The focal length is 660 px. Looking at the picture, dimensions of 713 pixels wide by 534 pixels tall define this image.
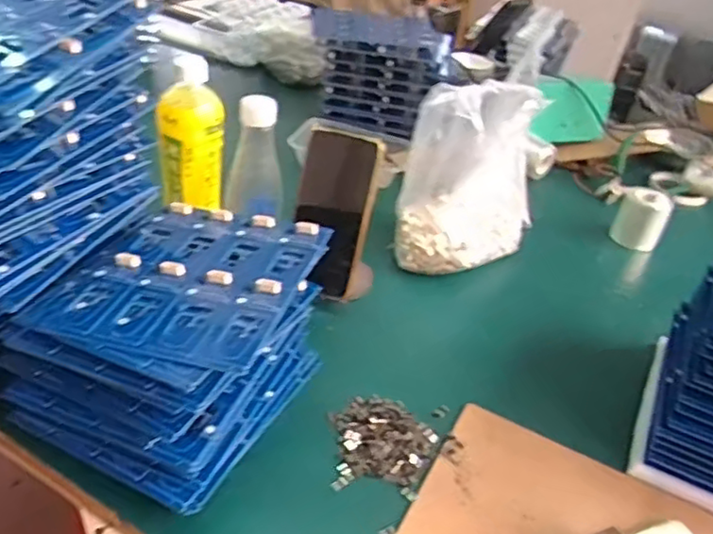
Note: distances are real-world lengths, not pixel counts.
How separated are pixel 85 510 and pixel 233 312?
0.616 feet

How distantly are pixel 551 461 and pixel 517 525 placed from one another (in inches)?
2.91

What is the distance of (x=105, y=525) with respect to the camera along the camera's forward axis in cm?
47.5

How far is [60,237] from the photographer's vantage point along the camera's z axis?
521 mm

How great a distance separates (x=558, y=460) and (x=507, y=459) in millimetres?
45

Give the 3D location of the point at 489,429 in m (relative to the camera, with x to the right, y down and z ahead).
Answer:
(0.113, 0.138, 0.560)

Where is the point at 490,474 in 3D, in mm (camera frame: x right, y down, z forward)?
(107, 166, 527)

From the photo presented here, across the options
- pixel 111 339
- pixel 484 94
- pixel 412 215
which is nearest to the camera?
pixel 111 339

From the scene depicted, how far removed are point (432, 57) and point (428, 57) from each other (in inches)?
0.42

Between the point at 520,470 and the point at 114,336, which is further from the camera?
the point at 520,470

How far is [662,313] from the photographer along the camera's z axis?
2.287 ft

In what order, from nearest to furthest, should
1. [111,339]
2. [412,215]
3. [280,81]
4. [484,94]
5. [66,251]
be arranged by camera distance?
1. [111,339]
2. [66,251]
3. [484,94]
4. [412,215]
5. [280,81]

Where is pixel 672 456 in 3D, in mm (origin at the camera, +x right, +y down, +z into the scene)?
(251, 150, 529)

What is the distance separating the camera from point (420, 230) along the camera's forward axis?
0.754 meters

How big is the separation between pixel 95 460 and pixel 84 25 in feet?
1.105

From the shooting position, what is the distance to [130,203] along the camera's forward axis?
580 mm

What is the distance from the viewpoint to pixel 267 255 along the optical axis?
0.544 metres

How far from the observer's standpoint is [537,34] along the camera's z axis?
1312 mm

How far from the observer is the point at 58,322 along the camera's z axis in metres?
0.468

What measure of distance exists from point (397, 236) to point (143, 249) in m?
0.318

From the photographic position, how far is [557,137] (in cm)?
99.0

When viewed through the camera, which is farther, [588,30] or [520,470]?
[588,30]
